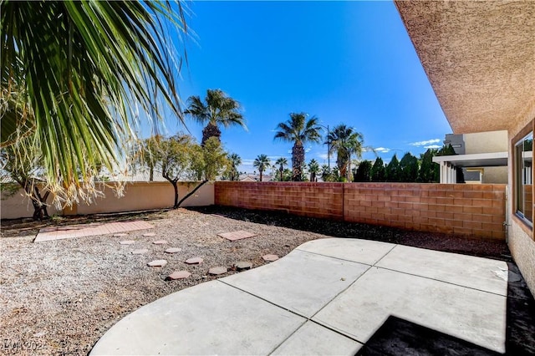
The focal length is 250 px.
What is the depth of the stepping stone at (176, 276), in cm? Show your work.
Endpoints: (166, 277), (191, 274)
True size ≈ 37.2 cm
Size in the image = √((191 - 166)² + (277 - 274)²) = 25 px
Depth = focal length · true size / size in the image = 250 · 37.2 / 25 = 372.0 cm
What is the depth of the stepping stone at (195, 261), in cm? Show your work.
Endpoints: (184, 261), (203, 260)
True size ≈ 30.9 cm
Size in the image = √((203 - 184)² + (261 - 260)²) = 19 px
Depth = focal length · true size / size in the image = 250 · 30.9 / 19 = 406.6 cm
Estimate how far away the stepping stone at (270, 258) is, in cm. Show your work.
Endpoints: (262, 259), (278, 256)
True size ≈ 28.1 cm
Size in the image = √((278 - 262)² + (259 - 256)²) = 16 px
Depth = focal length · true size / size in the image = 250 · 28.1 / 16 = 439.1 cm
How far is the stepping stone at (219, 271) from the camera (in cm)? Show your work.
Endpoints: (207, 272), (227, 270)
True size ≈ 30.7 cm
Size in the image = √((227 - 207)² + (272 - 270)²) = 20 px
Depth = focal length · true size / size in the image = 250 · 30.7 / 20 = 383.8 cm
